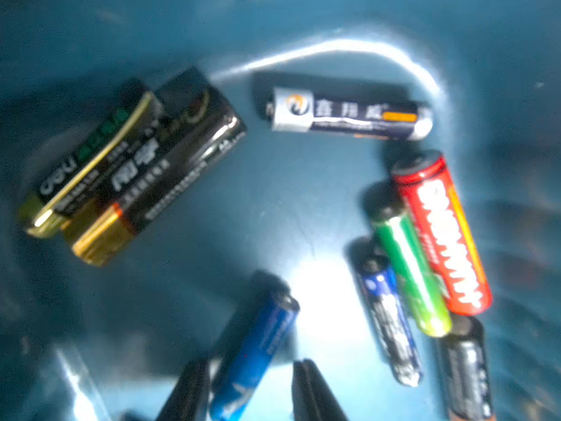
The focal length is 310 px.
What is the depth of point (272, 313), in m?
0.094
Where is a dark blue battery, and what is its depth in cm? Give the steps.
Position in the image: (387, 320)
Edge pixels: (371, 255), (409, 386)
Size in pixels = sqrt((409 - 371)**2 + (386 - 255)**2) = 136 px
True size ~ 4.5 cm
Distance from the camera = focal length * true size / size in pixels = 310 * 4.5 / 136 = 10.3 cm
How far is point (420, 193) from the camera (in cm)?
8.2
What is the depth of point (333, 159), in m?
0.089
